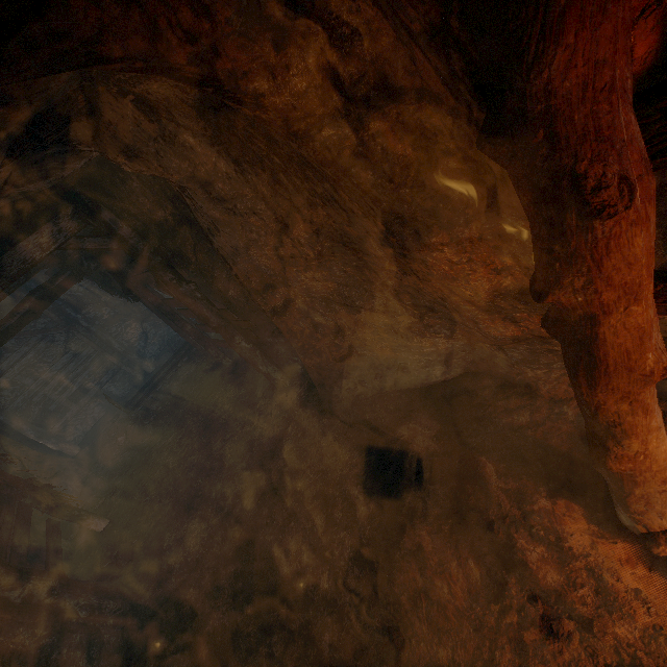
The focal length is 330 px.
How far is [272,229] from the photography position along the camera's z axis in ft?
11.2

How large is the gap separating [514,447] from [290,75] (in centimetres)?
377

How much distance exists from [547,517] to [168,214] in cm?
576

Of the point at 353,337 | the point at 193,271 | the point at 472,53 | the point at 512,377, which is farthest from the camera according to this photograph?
the point at 193,271

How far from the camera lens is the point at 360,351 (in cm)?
473

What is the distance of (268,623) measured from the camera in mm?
3770

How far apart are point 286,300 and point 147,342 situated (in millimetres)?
10989

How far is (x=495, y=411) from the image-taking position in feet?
12.7

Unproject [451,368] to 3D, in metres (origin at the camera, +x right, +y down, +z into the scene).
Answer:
(1.56, 0.46, 4.39)

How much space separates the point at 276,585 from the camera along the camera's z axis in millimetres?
4000

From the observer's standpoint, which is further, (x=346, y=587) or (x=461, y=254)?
(x=346, y=587)

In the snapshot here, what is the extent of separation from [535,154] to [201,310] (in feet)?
16.8

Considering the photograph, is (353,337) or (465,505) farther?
(353,337)

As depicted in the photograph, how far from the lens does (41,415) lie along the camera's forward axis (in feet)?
36.2

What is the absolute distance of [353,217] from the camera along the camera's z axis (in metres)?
2.71

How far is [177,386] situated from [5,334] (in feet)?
14.6

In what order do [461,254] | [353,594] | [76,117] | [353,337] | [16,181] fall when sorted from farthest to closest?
[353,337], [353,594], [16,181], [76,117], [461,254]

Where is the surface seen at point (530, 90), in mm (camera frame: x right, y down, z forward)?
(532, -656, 898)

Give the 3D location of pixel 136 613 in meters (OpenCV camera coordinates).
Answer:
(-2.88, 4.08, 4.86)

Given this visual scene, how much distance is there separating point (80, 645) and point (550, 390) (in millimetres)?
6676

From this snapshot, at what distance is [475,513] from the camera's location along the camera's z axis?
323cm

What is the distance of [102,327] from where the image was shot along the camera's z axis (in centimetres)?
1209

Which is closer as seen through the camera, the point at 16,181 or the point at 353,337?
the point at 16,181
